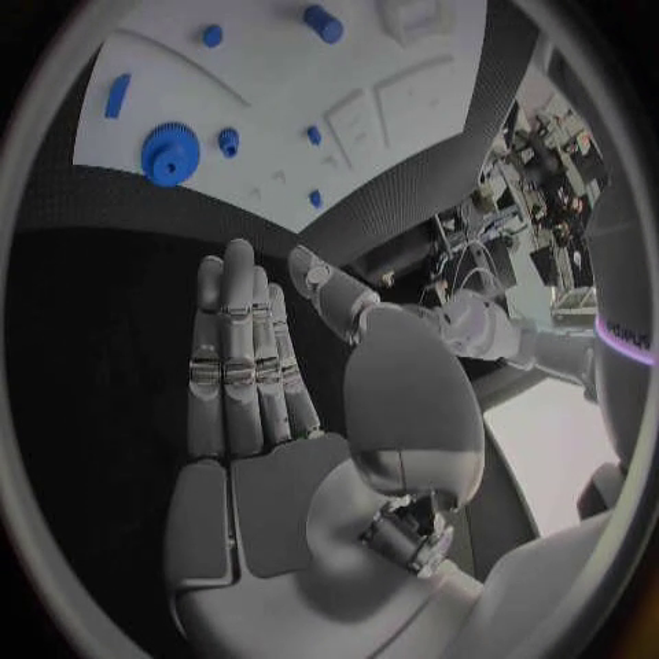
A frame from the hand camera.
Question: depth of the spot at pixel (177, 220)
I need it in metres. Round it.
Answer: Around 0.21 m

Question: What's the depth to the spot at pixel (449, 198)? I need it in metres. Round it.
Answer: Around 0.48 m

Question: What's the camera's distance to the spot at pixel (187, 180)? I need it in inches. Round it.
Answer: Around 6 in

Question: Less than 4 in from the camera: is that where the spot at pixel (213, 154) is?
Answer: Nope

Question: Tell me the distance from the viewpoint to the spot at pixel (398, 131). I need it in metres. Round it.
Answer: Around 0.20 m

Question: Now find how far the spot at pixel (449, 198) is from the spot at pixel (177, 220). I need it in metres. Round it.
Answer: Around 0.73 m

